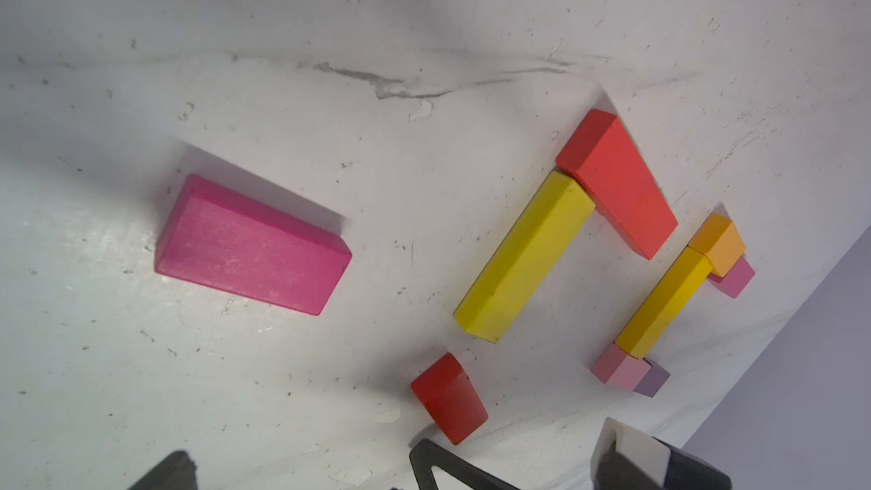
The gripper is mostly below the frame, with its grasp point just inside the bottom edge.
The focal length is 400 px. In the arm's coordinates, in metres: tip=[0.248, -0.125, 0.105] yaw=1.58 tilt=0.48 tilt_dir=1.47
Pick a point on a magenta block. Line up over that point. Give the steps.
Magenta block: at (232, 245)
Going straight down, the gripper lands at: (309, 296)
Gap right in the image ≈ -0.023 m
Gap up in the image ≈ 0.027 m
Image right, in the arm's axes = (cos(yaw), sin(yaw)) = (cos(1.58), sin(1.58)) = (-0.009, 1.000)
Image up, in the arm's axes = (-sin(yaw), cos(yaw)) = (-1.000, -0.009)
Move = gap right * image right + gap up * image up = -0.023 * (-0.009, 1.000) + 0.027 * (-1.000, -0.009) = (-0.027, -0.023) m
Goal = tip + move = (0.248, -0.125) + (-0.027, -0.023) = (0.221, -0.148) m
Length of the move = sqrt((-0.027)^2 + (-0.023)^2) = 0.035 m
Lined up before the move (within 0.02 m)? 0.035 >= 0.02, so no
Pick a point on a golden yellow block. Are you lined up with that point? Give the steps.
Golden yellow block: at (717, 240)
Going straight down, the gripper lands at: (309, 296)
Gap right in the image ≈ 0.306 m
Gap up in the image ≈ -0.056 m, after correcting for the viewing angle (in raw pixels, the point is above the landing spot)
Image right, in the arm's axes = (cos(yaw), sin(yaw)) = (cos(1.58), sin(1.58)) = (-0.009, 1.000)
Image up, in the arm's axes = (-sin(yaw), cos(yaw)) = (-1.000, -0.009)
Move = gap right * image right + gap up * image up = 0.306 * (-0.009, 1.000) + (-0.056) * (-1.000, -0.009) = (0.053, 0.307) m
Goal = tip + move = (0.248, -0.125) + (0.053, 0.307) = (0.301, 0.182) m
Length of the move = sqrt(0.053^2 + 0.307^2) = 0.312 m
Lined up (within 0.02 m)? 0.312 >= 0.02, so no
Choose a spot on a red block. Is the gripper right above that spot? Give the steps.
Red block: at (602, 158)
Going straight down, the gripper lands at: (309, 296)
Gap right in the image ≈ 0.148 m
Gap up in the image ≈ 0.029 m
Image right, in the arm's axes = (cos(yaw), sin(yaw)) = (cos(1.58), sin(1.58)) = (-0.009, 1.000)
Image up, in the arm's axes = (-sin(yaw), cos(yaw)) = (-1.000, -0.009)
Move = gap right * image right + gap up * image up = 0.148 * (-0.009, 1.000) + 0.029 * (-1.000, -0.009) = (-0.030, 0.148) m
Goal = tip + move = (0.248, -0.125) + (-0.030, 0.148) = (0.218, 0.023) m
Length of the move = sqrt((-0.030)^2 + 0.148^2) = 0.151 m
Lined up (within 0.02 m)? 0.151 >= 0.02, so no
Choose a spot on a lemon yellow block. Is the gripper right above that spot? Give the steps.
Lemon yellow block: at (530, 250)
Going straight down, the gripper lands at: (309, 296)
Gap right in the image ≈ 0.112 m
Gap up in the image ≈ -0.011 m, after correcting for the viewing angle (in raw pixels, the point is above the landing spot)
Image right, in the arm's axes = (cos(yaw), sin(yaw)) = (cos(1.58), sin(1.58)) = (-0.009, 1.000)
Image up, in the arm's axes = (-sin(yaw), cos(yaw)) = (-1.000, -0.009)
Move = gap right * image right + gap up * image up = 0.112 * (-0.009, 1.000) + (-0.011) * (-1.000, -0.009) = (0.010, 0.112) m
Goal = tip + move = (0.248, -0.125) + (0.010, 0.112) = (0.258, -0.013) m
Length of the move = sqrt(0.010^2 + 0.112^2) = 0.112 m
Lined up (within 0.02 m)? 0.112 >= 0.02, so no
